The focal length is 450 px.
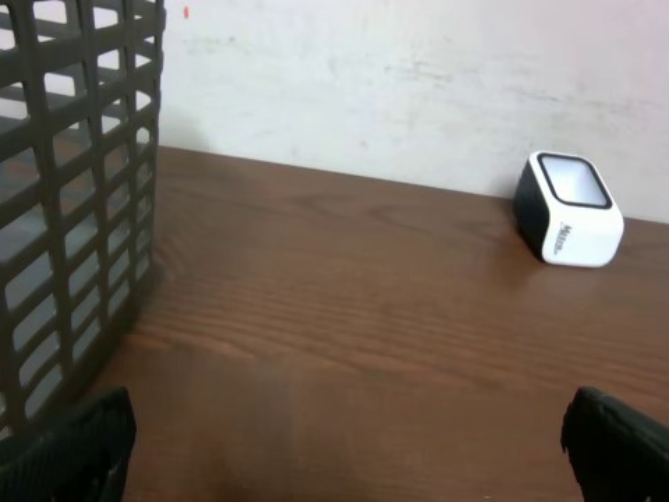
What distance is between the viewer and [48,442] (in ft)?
0.242

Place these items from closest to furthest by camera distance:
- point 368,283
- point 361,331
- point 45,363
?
point 45,363, point 361,331, point 368,283

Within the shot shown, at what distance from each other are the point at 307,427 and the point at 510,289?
0.253m

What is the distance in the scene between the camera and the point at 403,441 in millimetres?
280

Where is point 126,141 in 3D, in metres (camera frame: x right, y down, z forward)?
(-0.107, -0.056, 0.234)

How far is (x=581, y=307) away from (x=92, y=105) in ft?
1.404

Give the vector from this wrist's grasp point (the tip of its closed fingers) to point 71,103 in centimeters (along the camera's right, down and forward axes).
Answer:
(-10.3, -9.1, 8.1)

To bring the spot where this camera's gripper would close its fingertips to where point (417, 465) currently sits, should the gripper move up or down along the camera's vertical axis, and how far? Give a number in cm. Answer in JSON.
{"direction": "down", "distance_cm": 9.4}

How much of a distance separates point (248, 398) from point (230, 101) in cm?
39.8

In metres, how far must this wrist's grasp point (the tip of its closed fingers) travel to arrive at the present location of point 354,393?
0.219

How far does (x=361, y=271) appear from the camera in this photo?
42.3 cm

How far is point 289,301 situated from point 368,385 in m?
0.099

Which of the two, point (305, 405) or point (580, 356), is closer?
point (305, 405)

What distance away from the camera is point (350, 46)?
0.523 m

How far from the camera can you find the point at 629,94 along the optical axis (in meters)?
0.535

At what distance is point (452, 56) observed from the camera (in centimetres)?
52.3

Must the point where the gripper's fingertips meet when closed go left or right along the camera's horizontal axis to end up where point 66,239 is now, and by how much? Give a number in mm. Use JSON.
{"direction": "left", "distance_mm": 116}

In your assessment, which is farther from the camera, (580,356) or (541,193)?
(541,193)

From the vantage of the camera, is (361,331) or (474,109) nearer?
(361,331)

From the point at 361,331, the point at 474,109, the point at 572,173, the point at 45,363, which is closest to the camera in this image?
the point at 45,363

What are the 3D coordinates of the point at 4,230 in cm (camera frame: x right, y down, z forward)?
(-12.1, -0.7, 16.7)

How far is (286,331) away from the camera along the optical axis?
34.4 centimetres

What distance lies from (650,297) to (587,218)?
10.7 centimetres

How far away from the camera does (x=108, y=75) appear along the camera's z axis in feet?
0.696

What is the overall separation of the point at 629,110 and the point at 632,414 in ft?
1.964

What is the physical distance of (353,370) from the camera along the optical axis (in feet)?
1.055

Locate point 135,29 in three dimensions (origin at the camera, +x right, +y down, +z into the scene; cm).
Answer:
(-9.5, -10.6, 21.8)
